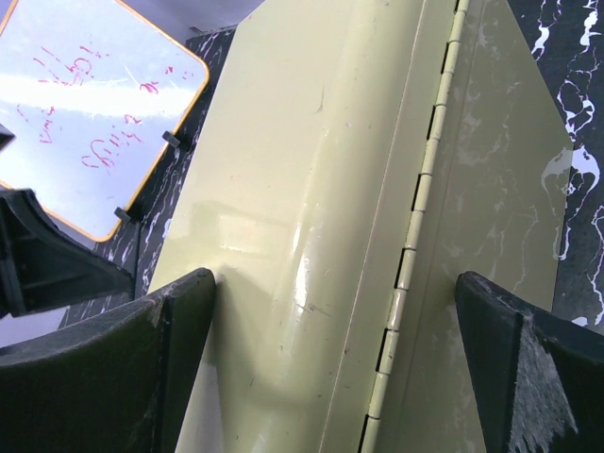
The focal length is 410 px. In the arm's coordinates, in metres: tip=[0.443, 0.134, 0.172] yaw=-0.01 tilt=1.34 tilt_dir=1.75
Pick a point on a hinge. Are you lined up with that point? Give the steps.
Hinge: at (399, 290)
Where the gripper would land if lowered straight down: (335, 278)
Offset right in the picture ~ 0.031 m
Offset up in the picture ~ -0.011 m
Picture right, in the arm's axes = (cos(yaw), sin(yaw)) = (cos(-0.01), sin(-0.01)) = (1.000, -0.010)
Picture up, in the arm's axes = (-sin(yaw), cos(yaw)) = (0.010, 1.000)
Move = offset right * picture right + offset up * picture up = 0.031 * (1.000, -0.010) + (-0.011) * (0.010, 1.000) = (0.031, -0.011) m
Target = tip + move = (0.443, 0.134) + (0.031, -0.011) = (0.474, 0.123) m
Distance to move = sqrt(0.031**2 + (-0.011)**2) = 0.033 m
Lined up (within 0.02 m)? 0.033 >= 0.02, so no
